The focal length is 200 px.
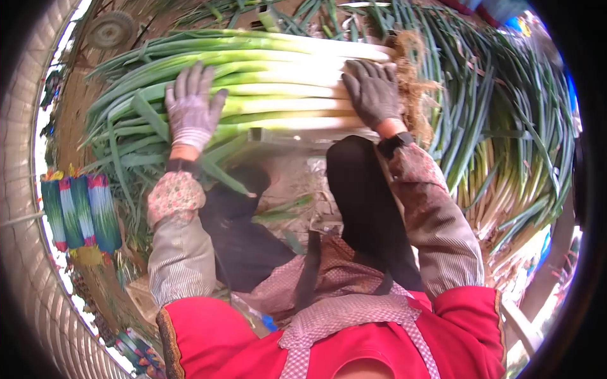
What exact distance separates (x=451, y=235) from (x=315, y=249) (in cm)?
29.2

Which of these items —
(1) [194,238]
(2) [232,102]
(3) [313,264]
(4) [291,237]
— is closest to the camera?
(1) [194,238]

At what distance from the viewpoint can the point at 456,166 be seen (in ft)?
1.821

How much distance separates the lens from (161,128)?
0.289 m

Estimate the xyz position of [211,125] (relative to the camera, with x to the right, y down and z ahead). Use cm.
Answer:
(-16.0, -11.1, 30.2)

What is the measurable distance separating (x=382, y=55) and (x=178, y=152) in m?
0.475

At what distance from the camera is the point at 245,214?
0.444m

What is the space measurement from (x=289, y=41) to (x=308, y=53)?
5.1 centimetres

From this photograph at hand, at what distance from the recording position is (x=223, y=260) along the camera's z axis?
1.064 ft

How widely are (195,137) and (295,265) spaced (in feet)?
1.024

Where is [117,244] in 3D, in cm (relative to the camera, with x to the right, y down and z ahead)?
(-165.5, 52.4, 108.8)

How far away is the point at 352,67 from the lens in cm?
31.9

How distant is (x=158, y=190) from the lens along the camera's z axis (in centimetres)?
23.6

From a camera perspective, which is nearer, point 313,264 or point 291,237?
point 313,264

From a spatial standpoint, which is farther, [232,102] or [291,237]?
[291,237]

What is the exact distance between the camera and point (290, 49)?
13.48 inches

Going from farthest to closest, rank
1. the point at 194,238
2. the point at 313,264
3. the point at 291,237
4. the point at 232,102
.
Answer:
the point at 291,237
the point at 313,264
the point at 232,102
the point at 194,238

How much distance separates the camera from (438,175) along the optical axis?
262 mm

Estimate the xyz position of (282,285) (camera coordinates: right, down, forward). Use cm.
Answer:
(-4.0, 19.3, 35.5)

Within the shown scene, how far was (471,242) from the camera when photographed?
0.604ft

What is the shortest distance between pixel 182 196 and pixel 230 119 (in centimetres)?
19.7

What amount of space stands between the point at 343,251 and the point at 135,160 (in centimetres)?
52.9
